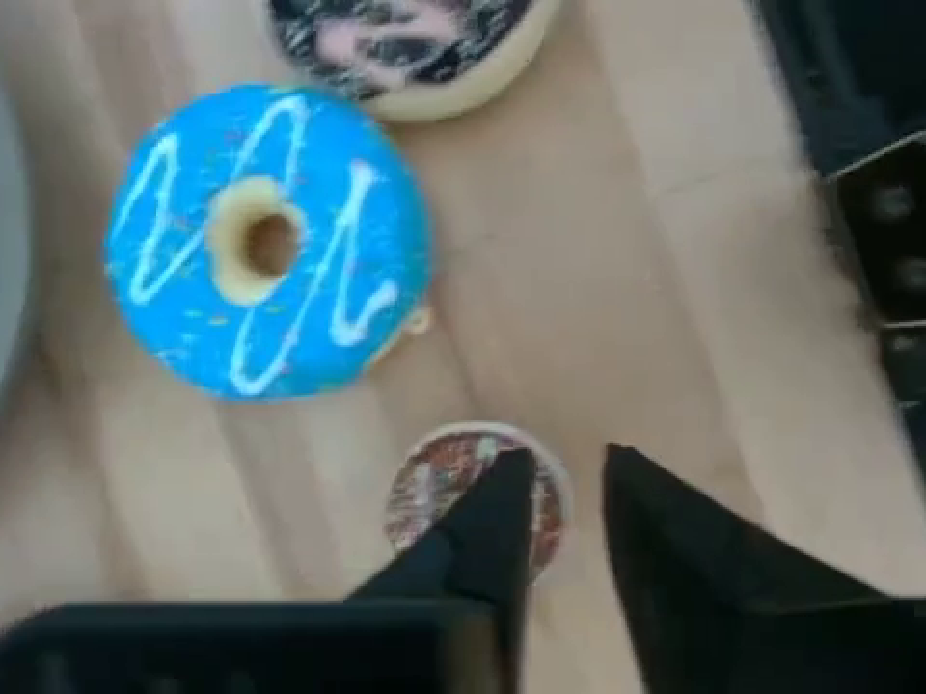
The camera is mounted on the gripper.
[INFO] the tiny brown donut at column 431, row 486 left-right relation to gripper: Left
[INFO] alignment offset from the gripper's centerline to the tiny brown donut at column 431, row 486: Left 3 cm and down 4 cm
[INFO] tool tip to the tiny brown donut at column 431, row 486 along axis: 6 cm
